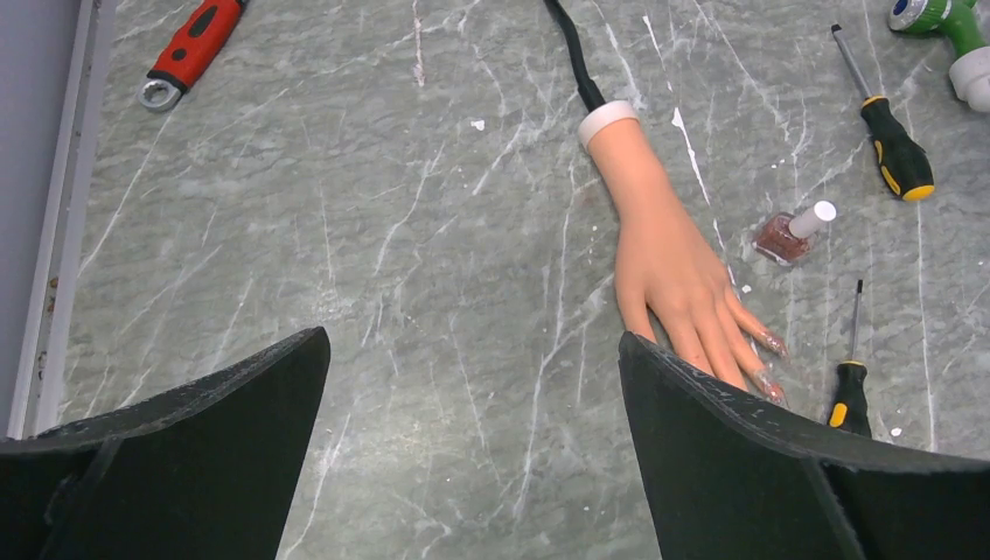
**Question:** To slip past the white cap at (816, 216) without contact, should the gripper travel along the left or right part of the frame?
**Answer:** left

**Question:** Relative to the gripper in the camera image, which side does the white cap at (816, 216) leave unoccupied, left or right?
**Answer:** left

**Question:** Which way should the gripper drift, left or right, to steer clear of the polish bottle at (785, 238)?
**Answer:** left

